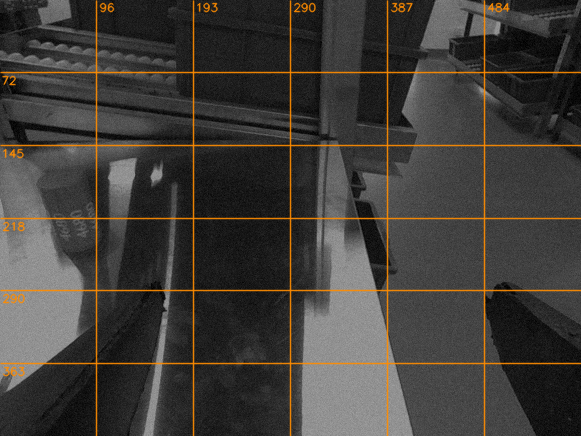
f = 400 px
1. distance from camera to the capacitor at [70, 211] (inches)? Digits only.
16.7
